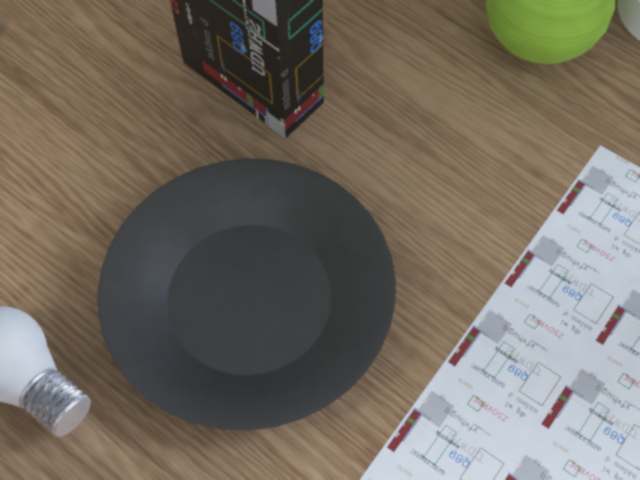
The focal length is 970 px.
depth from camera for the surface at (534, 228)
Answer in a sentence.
The estimated depth of the surface at (534, 228) from the camera is 0.571 meters.
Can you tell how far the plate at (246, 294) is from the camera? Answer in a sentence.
The plate at (246, 294) appears at a camera distance of 0.549 meters.
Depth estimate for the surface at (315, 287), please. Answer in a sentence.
The surface at (315, 287) appears at a camera distance of 0.550 meters.
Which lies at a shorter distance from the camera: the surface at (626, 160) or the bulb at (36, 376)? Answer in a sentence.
In the depth comparison of the surface at (626, 160) and the bulb at (36, 376), the closer one is the bulb at (36, 376).
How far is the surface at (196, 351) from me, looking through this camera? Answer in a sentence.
In camera coordinates, the surface at (196, 351) has a depth of 0.533 meters.
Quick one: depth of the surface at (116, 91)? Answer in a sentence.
The depth of the surface at (116, 91) is 0.619 meters.
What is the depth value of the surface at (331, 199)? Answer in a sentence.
The camera is separated from the surface at (331, 199) by 0.561 meters.
